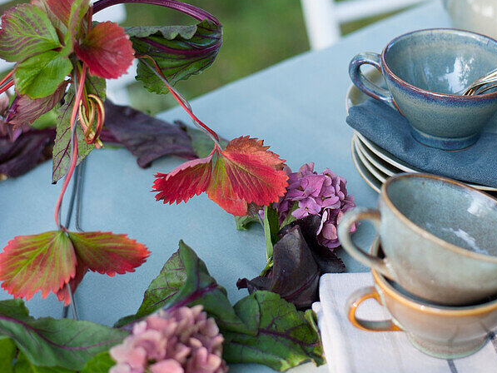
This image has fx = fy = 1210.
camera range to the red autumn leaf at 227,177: 36 inches
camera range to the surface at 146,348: 32 inches
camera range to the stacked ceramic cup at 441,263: 32 inches
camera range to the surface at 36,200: 41 inches
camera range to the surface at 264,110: 45 inches
